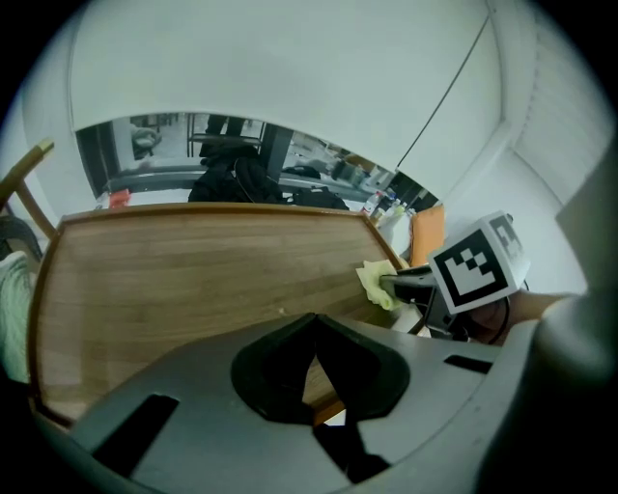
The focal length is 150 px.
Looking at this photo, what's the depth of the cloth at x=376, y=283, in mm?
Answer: About 230 millimetres.
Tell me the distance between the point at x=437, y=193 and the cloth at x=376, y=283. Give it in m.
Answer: About 2.20 metres.
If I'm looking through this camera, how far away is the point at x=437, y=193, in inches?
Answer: About 61 inches.
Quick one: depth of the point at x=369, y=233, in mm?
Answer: About 328 millimetres.
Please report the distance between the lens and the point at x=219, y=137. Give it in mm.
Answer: About 987 millimetres.
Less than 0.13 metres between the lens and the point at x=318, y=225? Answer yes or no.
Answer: No.
